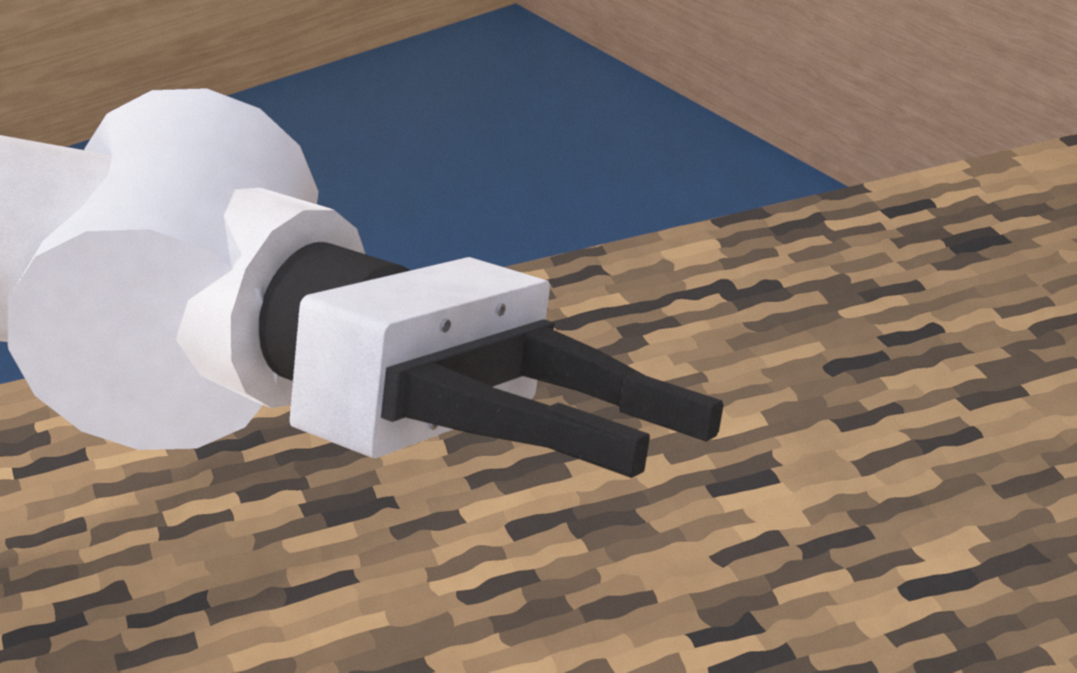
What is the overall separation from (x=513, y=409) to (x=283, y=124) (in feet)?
8.968

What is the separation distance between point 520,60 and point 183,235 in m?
2.842

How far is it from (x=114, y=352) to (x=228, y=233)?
65mm

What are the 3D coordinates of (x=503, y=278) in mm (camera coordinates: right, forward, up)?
(-13, 615, 22)

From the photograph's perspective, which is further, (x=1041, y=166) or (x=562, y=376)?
(x=1041, y=166)

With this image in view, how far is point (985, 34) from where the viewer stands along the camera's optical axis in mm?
2514

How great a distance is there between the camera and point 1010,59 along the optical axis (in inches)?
98.02

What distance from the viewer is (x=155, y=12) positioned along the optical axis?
122.91 inches

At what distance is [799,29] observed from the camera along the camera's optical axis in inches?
112.92

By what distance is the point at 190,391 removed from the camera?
63.0 cm

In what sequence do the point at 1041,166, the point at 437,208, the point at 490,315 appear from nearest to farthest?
the point at 490,315, the point at 1041,166, the point at 437,208

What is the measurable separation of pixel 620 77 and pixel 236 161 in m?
2.710

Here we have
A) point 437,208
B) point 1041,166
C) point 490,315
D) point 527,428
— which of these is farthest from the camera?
point 437,208

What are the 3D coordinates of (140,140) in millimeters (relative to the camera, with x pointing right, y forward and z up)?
(-158, 644, 78)

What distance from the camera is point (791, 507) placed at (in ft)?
2.867

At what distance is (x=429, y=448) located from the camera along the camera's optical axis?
3.038 feet

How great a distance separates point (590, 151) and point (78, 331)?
2479 millimetres

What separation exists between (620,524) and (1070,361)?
0.306 meters

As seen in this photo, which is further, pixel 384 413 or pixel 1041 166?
pixel 1041 166

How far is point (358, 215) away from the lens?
2.889 m

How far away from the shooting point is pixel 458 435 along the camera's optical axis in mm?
935

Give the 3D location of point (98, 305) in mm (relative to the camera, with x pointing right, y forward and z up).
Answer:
(-164, 607, 11)
